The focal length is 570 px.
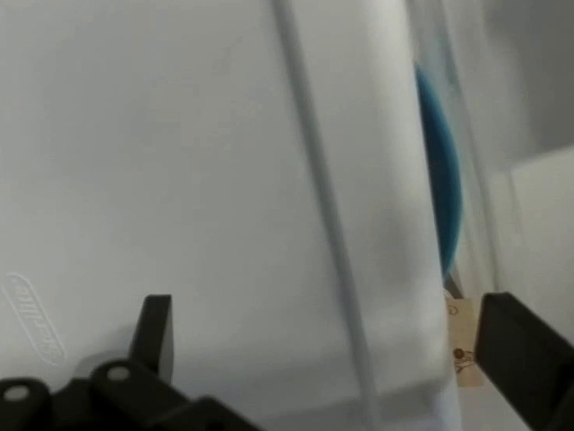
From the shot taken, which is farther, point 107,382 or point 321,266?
point 321,266

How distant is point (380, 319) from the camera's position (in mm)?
176

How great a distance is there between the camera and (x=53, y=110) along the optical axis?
0.168 metres

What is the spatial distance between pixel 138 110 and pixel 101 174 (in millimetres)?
27

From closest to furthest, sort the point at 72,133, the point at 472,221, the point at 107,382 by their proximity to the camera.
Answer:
1. the point at 107,382
2. the point at 72,133
3. the point at 472,221

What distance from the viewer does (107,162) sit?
0.572 feet

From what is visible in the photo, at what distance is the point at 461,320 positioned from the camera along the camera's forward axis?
0.285 m

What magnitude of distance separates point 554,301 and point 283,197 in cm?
18.7

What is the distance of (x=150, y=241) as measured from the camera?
0.186 m

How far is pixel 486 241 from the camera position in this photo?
0.939 feet

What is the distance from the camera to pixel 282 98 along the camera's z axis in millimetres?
153

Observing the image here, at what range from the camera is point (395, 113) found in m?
0.147

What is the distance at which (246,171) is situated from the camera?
0.167m

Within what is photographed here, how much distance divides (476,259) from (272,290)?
0.471 feet

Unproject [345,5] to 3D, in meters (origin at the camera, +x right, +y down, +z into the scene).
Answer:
(0.013, -0.048, 0.136)

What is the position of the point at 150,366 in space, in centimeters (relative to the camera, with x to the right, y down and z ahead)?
(-3.0, 3.3, 12.1)

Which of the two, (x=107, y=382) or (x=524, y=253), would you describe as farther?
(x=524, y=253)

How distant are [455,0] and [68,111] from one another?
0.529 ft

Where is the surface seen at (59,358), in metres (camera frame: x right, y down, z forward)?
(-0.091, 0.057, 0.217)

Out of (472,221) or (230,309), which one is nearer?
(230,309)

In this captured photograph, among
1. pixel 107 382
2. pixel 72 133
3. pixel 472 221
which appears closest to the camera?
pixel 107 382

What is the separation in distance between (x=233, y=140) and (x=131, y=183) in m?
0.038

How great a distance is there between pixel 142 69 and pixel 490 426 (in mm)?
287
